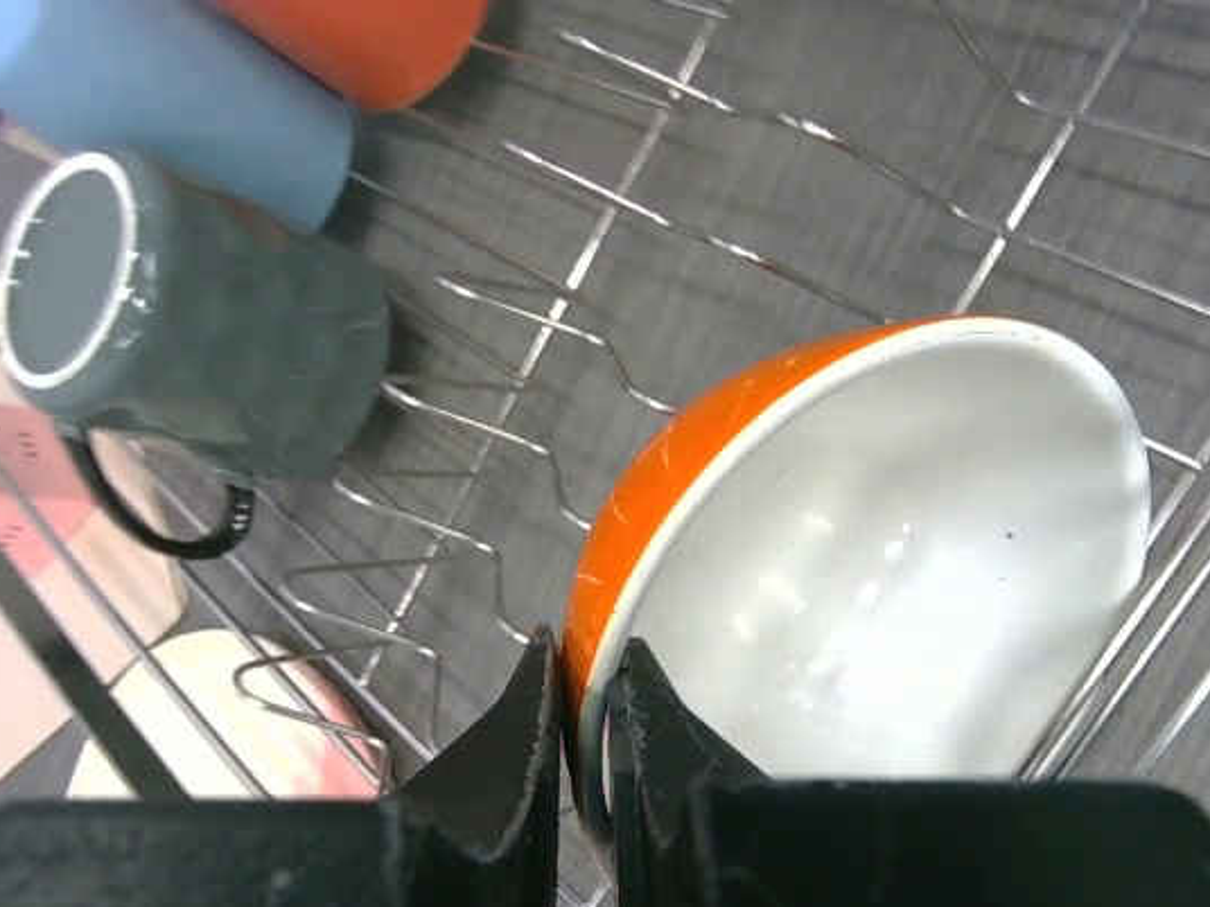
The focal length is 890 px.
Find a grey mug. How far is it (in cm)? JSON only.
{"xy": [159, 305], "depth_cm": 23.5}
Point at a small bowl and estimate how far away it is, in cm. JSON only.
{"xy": [872, 553], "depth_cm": 19.1}
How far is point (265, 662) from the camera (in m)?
0.34
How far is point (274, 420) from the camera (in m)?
0.26
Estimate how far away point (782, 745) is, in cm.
19.2
